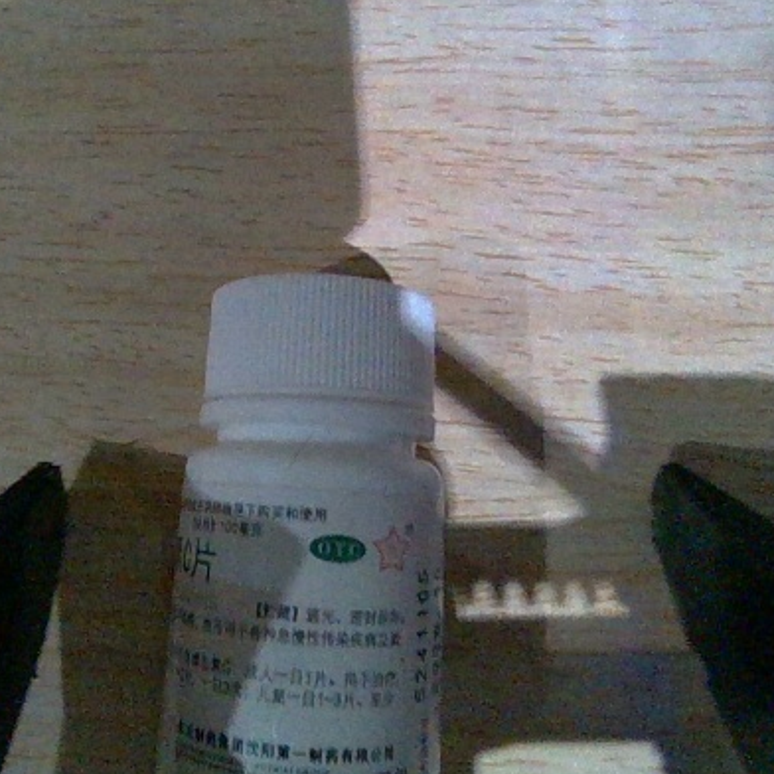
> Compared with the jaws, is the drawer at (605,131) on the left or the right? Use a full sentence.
From the hand's current position, the drawer at (605,131) is to the right.
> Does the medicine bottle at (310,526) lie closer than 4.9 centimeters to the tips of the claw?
yep
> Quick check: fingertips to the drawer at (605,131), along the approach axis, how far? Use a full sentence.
For the fingertips to be even with the drawer at (605,131), the arm must advance 0.033 meters.
